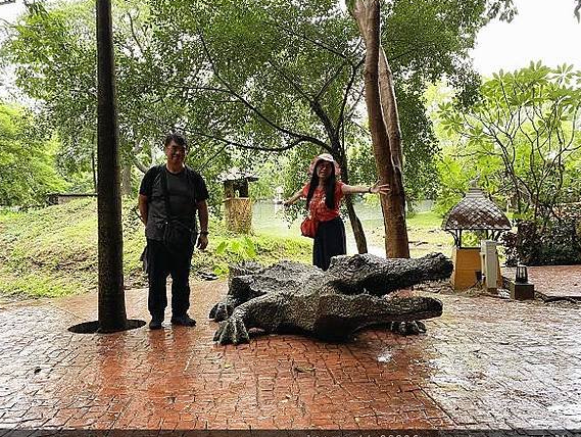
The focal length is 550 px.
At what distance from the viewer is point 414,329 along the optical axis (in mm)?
4160

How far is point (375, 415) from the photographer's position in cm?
250

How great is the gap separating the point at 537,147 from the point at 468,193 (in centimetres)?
341

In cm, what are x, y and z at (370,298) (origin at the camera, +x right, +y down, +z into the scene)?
(52, 52, 357)

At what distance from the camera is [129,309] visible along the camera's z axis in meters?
5.63

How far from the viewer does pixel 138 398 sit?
281cm

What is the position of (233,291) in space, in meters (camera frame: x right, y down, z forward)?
(-0.51, 0.65, 4.89)

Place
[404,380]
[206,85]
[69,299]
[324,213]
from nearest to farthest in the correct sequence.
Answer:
[404,380] → [324,213] → [69,299] → [206,85]

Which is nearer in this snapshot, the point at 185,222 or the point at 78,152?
the point at 185,222

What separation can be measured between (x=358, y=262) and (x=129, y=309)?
2.89 metres

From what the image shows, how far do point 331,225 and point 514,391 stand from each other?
2.45 m

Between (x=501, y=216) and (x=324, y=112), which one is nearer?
(x=501, y=216)

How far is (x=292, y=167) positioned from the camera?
9084 mm

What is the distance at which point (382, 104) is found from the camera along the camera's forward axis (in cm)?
656

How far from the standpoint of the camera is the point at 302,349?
12.2 ft

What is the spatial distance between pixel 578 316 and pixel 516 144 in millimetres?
6052

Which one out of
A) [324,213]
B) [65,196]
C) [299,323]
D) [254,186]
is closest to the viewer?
[299,323]

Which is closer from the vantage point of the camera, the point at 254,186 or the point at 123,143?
the point at 123,143

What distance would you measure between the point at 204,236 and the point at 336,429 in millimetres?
2570

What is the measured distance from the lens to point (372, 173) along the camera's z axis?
852 centimetres

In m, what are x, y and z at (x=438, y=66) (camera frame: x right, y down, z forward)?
(2.12, -2.17, 7.86)

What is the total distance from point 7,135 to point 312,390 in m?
8.60

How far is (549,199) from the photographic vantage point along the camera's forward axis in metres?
9.52
